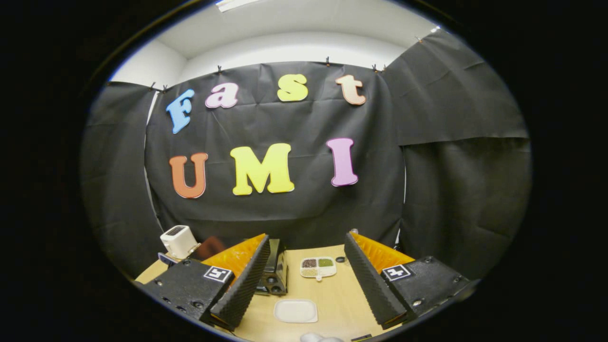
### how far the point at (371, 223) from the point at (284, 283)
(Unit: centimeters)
67.0 cm

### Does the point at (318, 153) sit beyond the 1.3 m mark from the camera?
No

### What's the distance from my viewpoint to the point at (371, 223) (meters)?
0.852 m

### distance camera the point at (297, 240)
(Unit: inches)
31.6 in

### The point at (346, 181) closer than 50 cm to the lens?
No

